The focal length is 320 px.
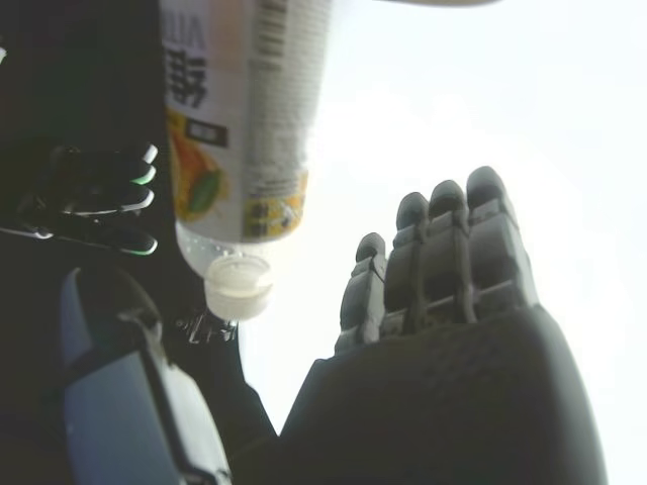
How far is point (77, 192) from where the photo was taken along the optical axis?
0.736ft

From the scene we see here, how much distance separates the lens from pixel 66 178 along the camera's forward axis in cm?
22.4
